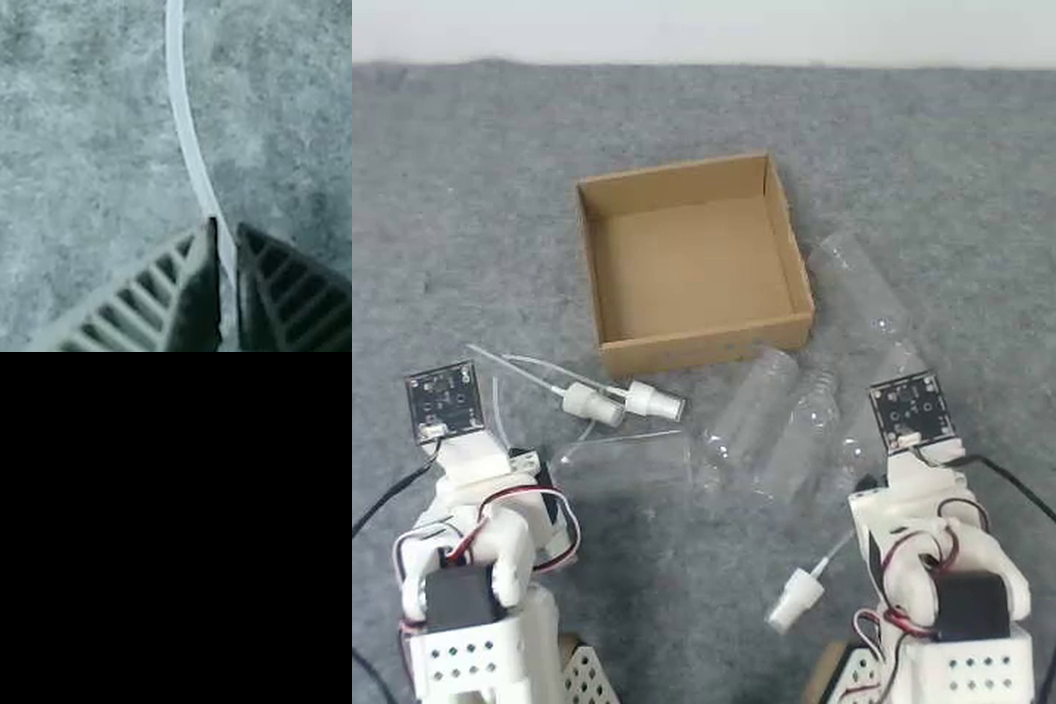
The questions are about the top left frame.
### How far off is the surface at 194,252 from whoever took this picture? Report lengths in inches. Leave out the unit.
5.2

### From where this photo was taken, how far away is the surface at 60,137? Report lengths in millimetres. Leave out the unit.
176

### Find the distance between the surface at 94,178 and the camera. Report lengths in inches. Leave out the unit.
6.9

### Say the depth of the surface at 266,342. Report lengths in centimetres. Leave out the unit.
11.5

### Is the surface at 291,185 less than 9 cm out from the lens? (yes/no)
no

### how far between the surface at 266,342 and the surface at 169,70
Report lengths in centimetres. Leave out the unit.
7.8

